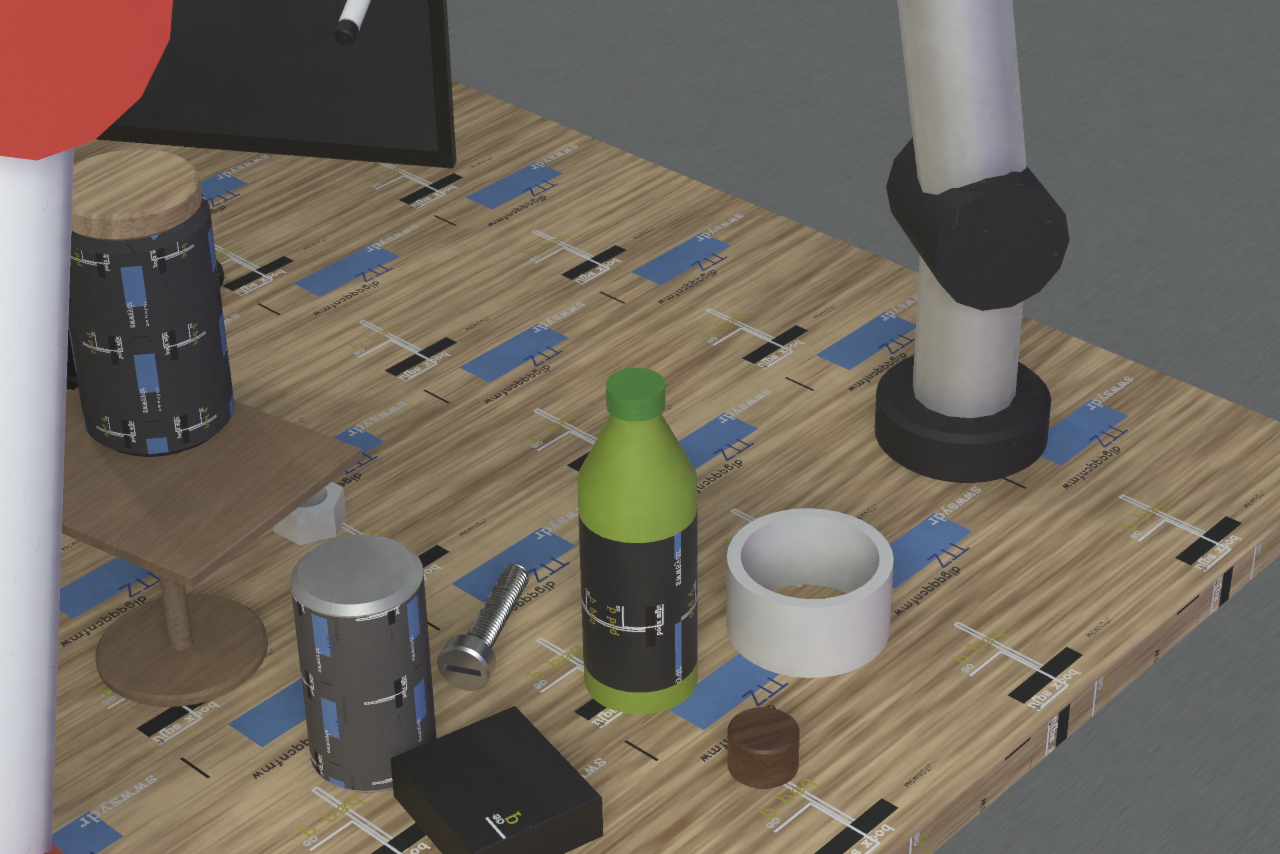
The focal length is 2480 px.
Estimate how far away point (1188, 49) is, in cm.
384.9
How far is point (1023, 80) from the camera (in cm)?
376.6
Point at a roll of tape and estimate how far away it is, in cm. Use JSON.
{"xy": [809, 623], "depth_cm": 132.7}
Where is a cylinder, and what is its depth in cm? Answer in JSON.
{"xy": [763, 747], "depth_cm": 126.2}
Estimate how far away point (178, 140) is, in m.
1.575
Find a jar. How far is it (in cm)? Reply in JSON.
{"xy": [146, 305], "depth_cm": 124.6}
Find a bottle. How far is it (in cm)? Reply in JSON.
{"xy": [638, 554], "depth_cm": 126.6}
